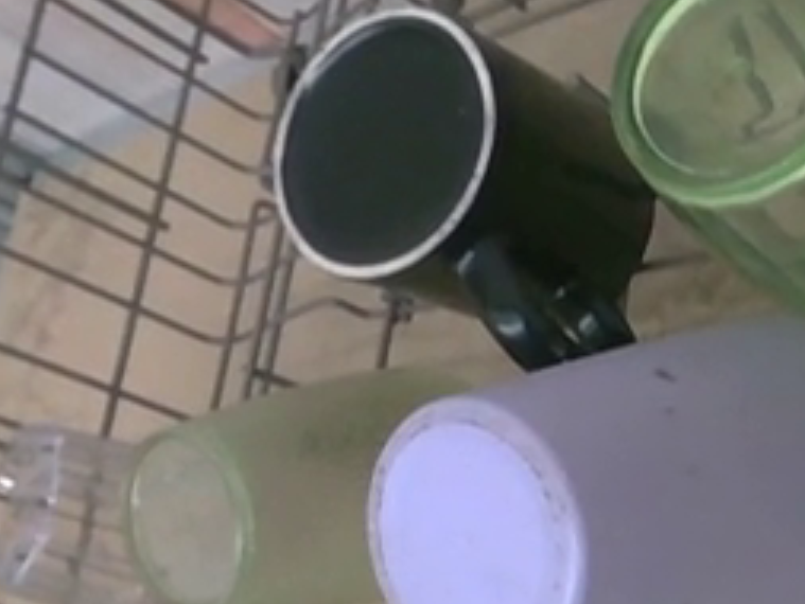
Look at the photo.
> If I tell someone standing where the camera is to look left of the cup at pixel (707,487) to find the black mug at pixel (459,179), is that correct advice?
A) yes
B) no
A
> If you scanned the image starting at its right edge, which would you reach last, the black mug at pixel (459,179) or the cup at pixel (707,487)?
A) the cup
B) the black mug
B
